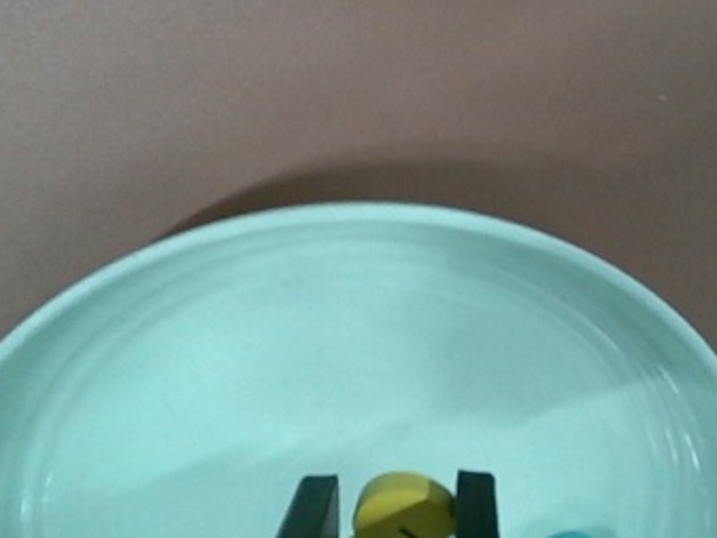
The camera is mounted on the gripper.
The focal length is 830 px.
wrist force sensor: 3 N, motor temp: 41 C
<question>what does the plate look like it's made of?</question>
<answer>It looks like glossy ceramic or hard plastic.</answer>
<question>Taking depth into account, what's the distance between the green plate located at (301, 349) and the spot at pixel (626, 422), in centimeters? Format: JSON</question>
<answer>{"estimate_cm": 8.3}</answer>
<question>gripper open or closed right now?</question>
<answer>It's at least partly open, with a gap between the two fingers.</answer>
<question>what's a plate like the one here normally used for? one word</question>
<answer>Eating</answer>
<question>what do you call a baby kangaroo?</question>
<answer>A joey</answer>
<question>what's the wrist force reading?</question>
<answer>The wrist force sensor reads 3 N.</answer>
